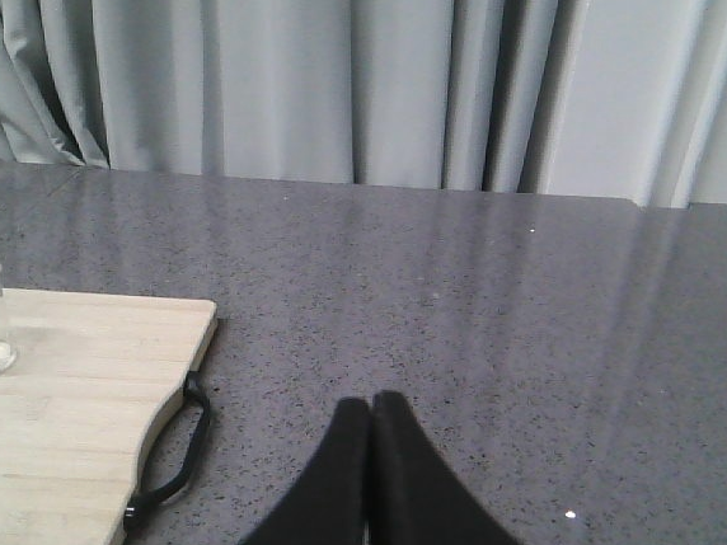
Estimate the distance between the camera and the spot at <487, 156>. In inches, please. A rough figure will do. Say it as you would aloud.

thirty-one inches

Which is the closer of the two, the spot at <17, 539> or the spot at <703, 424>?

the spot at <17, 539>

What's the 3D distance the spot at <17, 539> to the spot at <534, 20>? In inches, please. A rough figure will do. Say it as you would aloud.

twenty-six inches

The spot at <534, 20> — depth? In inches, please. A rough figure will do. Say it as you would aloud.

twenty-seven inches

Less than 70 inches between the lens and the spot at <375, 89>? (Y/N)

Y

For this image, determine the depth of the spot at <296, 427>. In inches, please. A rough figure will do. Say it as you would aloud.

fifteen inches

